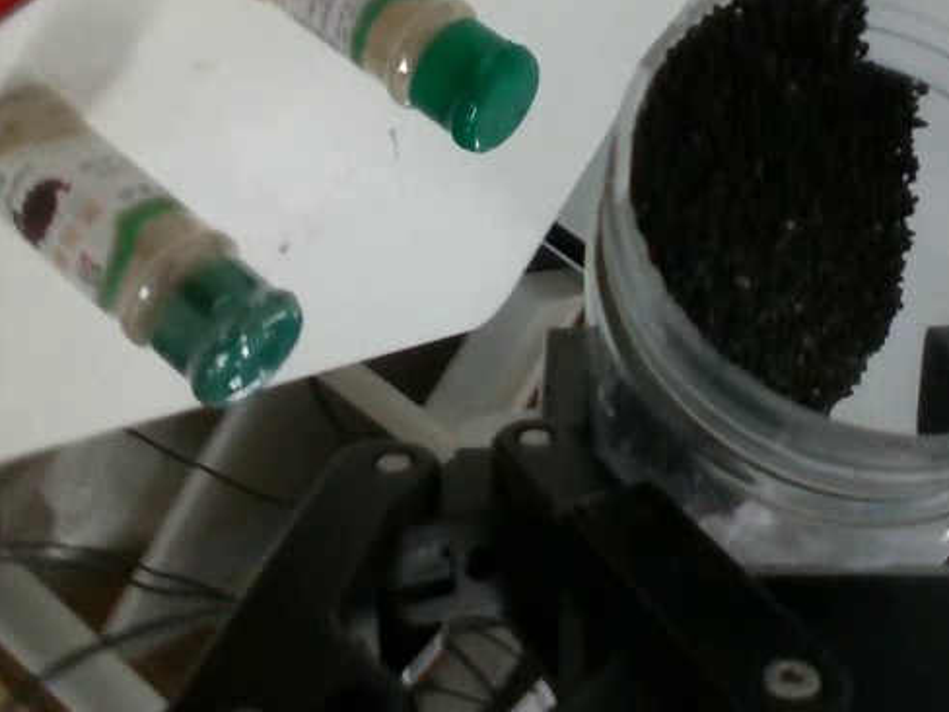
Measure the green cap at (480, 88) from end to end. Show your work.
Physical span ≈ 3.6 cm
Endpoints: (428, 49), (521, 119)
Apparent span = √((521 − 428)² + (119 − 49)²) = 116 px
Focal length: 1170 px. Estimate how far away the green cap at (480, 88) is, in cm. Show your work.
Distance = focal length × physical span / apparent span = 1170 × 3.6 / 116 = 36.3 cm
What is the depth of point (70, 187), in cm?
32.3
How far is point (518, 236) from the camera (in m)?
0.750
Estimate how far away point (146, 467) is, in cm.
147.1
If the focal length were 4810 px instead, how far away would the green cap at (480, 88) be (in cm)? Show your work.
Distance = focal length × physical span / apparent span = 4810 × 3.6 / 116 = 149.3 cm
